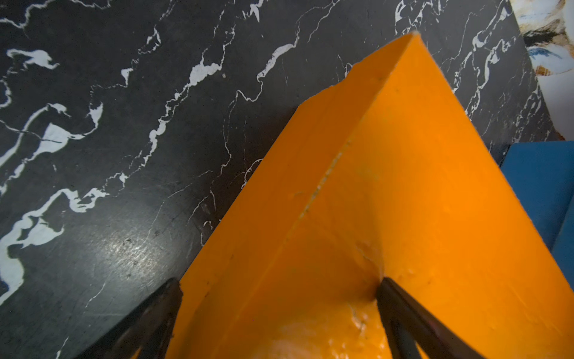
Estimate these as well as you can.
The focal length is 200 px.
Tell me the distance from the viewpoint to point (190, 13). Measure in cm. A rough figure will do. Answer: Around 16 centimeters.
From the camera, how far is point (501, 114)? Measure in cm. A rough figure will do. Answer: Around 32 centimeters.
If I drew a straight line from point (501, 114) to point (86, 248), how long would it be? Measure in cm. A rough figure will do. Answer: Around 54 centimeters.
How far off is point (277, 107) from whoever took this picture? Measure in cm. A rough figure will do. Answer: Around 19 centimeters.
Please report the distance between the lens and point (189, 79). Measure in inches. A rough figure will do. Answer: Around 6 inches.
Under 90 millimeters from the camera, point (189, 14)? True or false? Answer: False.
